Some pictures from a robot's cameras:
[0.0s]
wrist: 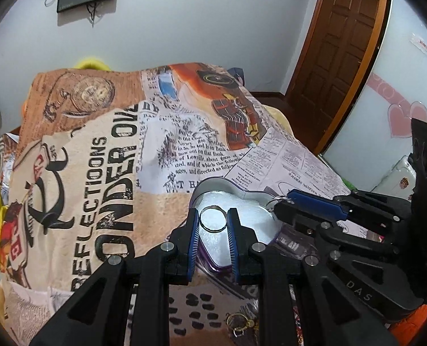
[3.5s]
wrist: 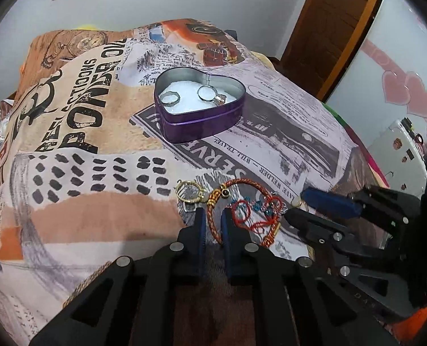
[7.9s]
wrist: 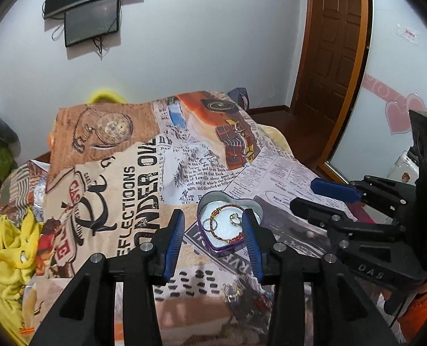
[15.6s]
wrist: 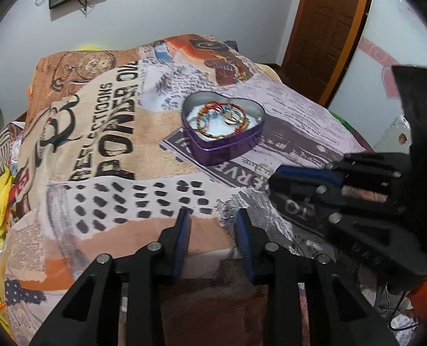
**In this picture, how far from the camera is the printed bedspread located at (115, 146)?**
16.2 cm

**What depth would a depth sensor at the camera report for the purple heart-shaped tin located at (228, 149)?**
17.2 cm

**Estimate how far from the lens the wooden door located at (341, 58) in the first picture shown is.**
107.7 cm

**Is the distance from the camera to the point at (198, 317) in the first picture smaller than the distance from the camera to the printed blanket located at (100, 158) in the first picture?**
yes

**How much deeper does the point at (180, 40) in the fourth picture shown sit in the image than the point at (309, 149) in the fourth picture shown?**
33.4 cm

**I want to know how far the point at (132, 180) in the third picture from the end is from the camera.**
12.3 cm

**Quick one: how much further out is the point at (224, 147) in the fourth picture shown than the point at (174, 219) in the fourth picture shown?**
4.2 cm

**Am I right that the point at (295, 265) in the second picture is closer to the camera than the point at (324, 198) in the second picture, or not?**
yes

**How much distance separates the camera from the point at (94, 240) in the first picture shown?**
12.5 cm

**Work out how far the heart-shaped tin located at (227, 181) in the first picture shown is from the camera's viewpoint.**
19.1 cm

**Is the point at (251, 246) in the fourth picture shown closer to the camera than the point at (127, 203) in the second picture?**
yes

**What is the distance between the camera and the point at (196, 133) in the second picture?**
15.8 cm

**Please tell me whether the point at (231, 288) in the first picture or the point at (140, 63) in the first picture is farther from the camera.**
the point at (140, 63) in the first picture

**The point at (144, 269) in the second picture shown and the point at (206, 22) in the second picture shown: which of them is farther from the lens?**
the point at (206, 22) in the second picture shown

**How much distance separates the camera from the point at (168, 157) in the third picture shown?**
34.0 cm

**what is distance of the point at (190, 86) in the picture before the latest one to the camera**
134.5 cm

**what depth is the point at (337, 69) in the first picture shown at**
117.8 cm

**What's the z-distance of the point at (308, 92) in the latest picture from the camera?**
161.8 cm

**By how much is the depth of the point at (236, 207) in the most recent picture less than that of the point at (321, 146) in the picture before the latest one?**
140.2 cm

